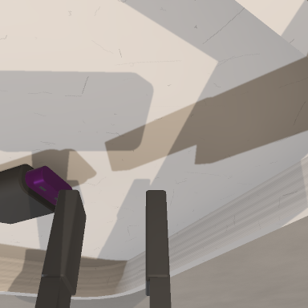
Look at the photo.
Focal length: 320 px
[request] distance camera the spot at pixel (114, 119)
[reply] 11.8 cm
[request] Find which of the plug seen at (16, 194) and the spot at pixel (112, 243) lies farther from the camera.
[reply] the spot at pixel (112, 243)
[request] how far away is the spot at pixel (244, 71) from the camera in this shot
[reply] 10.5 cm
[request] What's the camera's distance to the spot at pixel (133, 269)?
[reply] 23.5 cm
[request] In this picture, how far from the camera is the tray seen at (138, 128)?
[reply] 12.3 cm
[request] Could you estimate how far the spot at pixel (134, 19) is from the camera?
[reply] 8.7 cm
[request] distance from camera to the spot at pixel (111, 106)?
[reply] 11.3 cm
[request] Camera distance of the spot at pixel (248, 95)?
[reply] 11.5 cm
